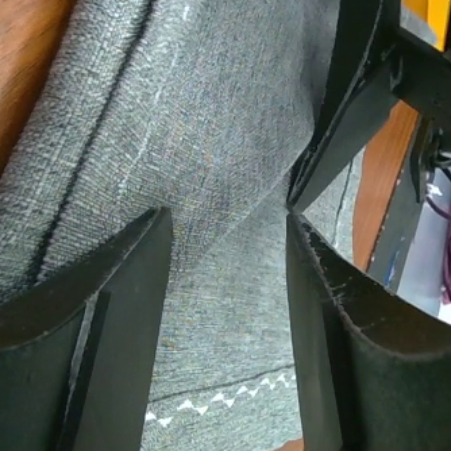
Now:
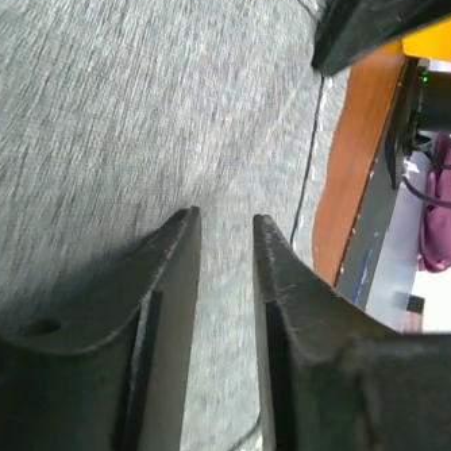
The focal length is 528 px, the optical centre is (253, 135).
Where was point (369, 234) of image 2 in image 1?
[394, 240]
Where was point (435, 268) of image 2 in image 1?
out of view
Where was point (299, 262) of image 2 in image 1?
on the gripper
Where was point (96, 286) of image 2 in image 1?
on the gripper
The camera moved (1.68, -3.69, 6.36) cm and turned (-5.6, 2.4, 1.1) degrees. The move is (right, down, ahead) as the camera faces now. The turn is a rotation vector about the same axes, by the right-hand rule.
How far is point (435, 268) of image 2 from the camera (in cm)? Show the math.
Match in image 1: out of view, so can't triangulate
Depth by eye ≈ 93.1 cm
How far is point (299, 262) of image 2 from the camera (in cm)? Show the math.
Match in image 1: it moves with the camera, so can't triangulate
Depth by eye ≈ 10.3 cm
